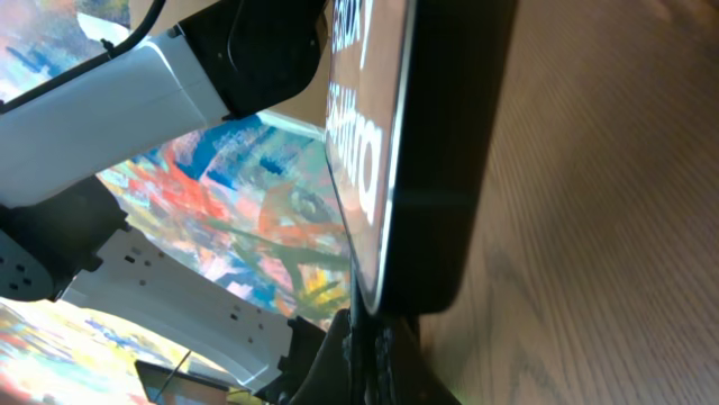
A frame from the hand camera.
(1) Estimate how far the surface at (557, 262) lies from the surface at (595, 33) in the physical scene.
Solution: ~19.3 cm
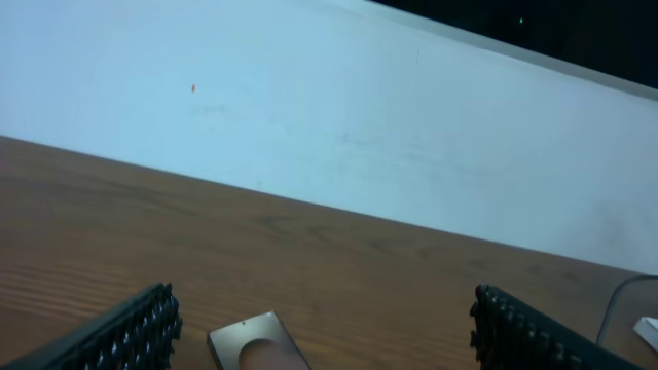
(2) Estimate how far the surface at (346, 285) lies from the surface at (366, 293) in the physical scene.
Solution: ~2.9 cm
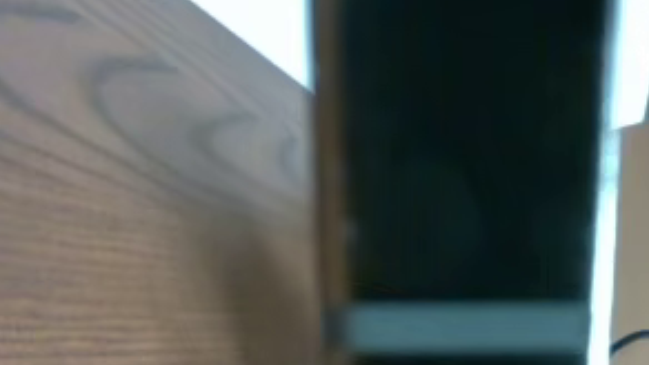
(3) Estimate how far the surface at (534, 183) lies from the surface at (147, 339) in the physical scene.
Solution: ~38.4 cm
